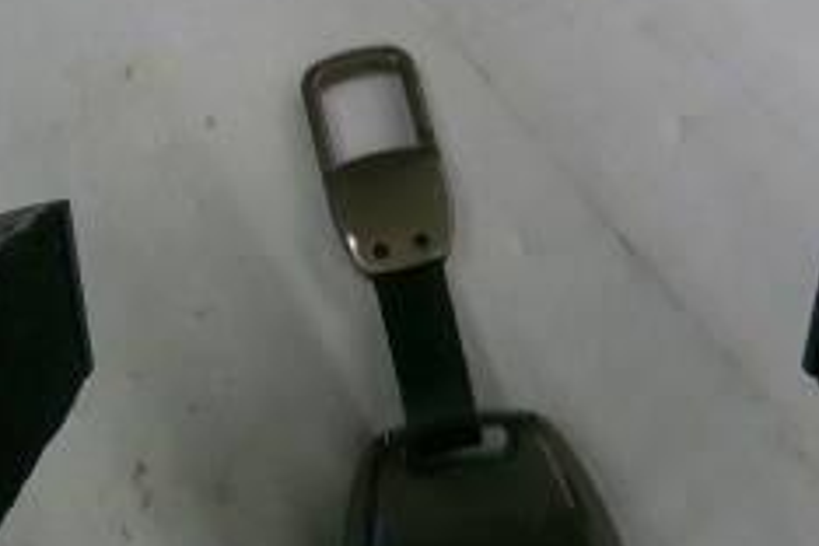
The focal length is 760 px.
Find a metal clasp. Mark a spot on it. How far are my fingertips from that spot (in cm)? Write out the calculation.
Where the fingertips would meet: pixel (423, 256), depth ≈ 11.2 cm
Metal clasp: pixel (386, 187), depth ≈ 12.4 cm
Forward = object depth − fingertip depth = 12.4 − 11.2 = 1.2 cm
Right of the fingertips ≈ -0.5 cm
Down from the fingertips ≈ -1.0 cm
Total distance = √(forward² + right² + down²) = √(1.2² + (-0.5)² + (-1.0)²) = 1.6 cm
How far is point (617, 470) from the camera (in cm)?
11.7
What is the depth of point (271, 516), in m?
0.116
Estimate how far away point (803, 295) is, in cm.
12.3
